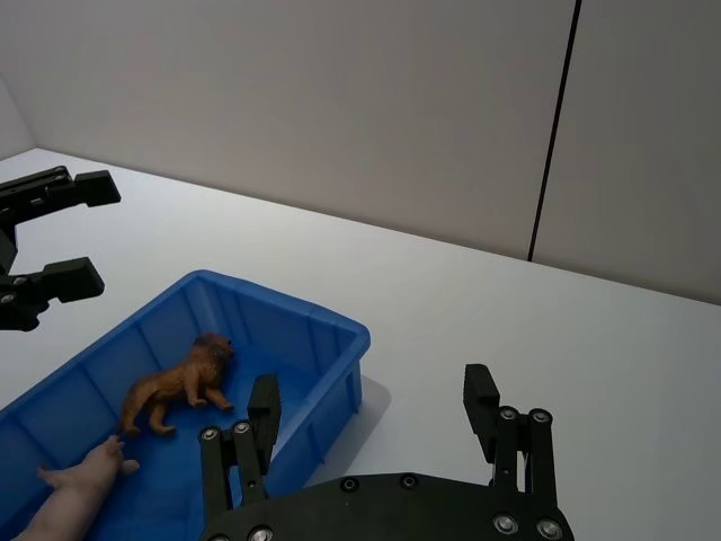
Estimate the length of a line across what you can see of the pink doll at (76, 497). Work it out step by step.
Real span ≈ 4.6 cm
Edge pixels: (41, 470), (97, 513)
Apparent span = √((97 - 41)² + (513 - 470)²) = 71 px
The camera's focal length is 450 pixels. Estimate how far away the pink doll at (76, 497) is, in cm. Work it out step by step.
Distance from the camera = focal length · real span / apparent span = 450 · 4.6 / 71 = 29.2 cm
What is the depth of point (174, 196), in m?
0.67
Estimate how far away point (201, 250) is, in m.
0.55
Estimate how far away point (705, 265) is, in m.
0.39
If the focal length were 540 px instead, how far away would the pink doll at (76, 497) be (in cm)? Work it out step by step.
Distance from the camera = focal length · real span / apparent span = 540 · 4.6 / 71 = 35.0 cm
